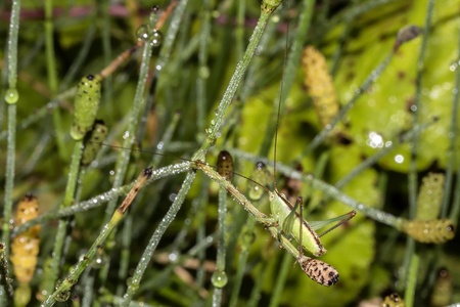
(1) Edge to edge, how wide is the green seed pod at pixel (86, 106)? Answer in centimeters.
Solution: Somewhere near 0.3 centimeters.
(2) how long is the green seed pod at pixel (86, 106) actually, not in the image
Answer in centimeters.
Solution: Around 1.0 centimeters, longest side.
